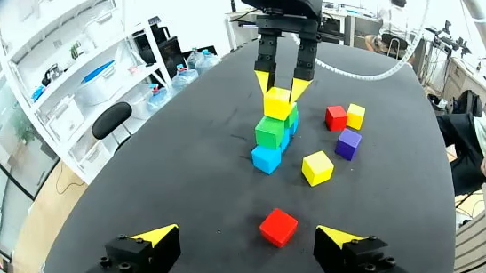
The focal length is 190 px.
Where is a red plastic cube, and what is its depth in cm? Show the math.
Location: (279, 226)
Endpoints: (268, 240), (288, 214)
Span in pixels = √((288 - 268)² + (240 - 214)²) = 33 px
Actual span ≈ 3.4 cm
Distance = focal length · actual span / span in pixels = 190 · 3.4 / 33 = 19.6 cm
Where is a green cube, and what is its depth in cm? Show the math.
Location: (269, 129)
Endpoints: (265, 146), (273, 118)
Span in pixels = √((273 - 265)² + (146 - 118)²) = 29 px
Actual span ≈ 3.8 cm
Distance = focal length · actual span / span in pixels = 190 · 3.8 / 29 = 24.9 cm
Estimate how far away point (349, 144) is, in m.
0.237
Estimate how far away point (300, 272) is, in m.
0.175
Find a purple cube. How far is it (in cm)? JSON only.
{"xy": [348, 141], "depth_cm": 24.1}
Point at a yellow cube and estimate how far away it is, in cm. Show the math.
Location: (317, 164)
Endpoints: (311, 154), (324, 181)
Span in pixels = √((324 - 311)² + (181 - 154)²) = 30 px
Actual span ≈ 3.9 cm
Distance = focal length · actual span / span in pixels = 190 · 3.9 / 30 = 24.7 cm
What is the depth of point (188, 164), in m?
0.303
